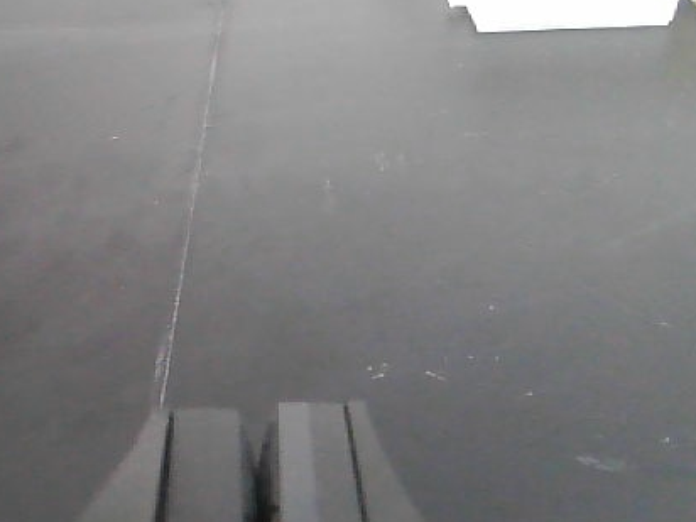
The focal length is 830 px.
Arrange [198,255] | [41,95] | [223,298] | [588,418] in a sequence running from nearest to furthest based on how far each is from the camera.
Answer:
[588,418] < [223,298] < [198,255] < [41,95]

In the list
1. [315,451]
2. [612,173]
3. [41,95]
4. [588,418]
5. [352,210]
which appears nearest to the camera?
[315,451]

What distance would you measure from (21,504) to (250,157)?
0.764 feet

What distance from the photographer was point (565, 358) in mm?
329

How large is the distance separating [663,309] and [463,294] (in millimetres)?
78

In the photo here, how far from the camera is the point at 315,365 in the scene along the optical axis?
0.322 metres

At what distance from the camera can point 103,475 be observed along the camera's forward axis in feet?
0.908

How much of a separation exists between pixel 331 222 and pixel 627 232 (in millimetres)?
134

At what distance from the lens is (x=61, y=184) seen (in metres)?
0.424

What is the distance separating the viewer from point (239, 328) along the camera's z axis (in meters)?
0.338

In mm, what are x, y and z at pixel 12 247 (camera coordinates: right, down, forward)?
(-157, -6, 379)

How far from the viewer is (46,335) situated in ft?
1.088

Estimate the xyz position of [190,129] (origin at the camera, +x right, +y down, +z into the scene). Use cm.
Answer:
(-9.1, -7.6, 47.4)

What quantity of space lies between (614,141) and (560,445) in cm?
22.2

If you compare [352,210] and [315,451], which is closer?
[315,451]

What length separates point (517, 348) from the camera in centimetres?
33.2

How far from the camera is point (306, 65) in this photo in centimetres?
54.3

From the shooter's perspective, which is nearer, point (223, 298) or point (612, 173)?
point (223, 298)

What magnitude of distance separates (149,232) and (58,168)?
85 mm

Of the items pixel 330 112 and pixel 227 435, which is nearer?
pixel 227 435

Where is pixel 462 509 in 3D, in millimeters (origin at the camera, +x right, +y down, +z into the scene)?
(36, 79, 272)

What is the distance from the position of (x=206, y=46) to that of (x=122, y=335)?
0.298 meters

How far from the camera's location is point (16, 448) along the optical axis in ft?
0.934
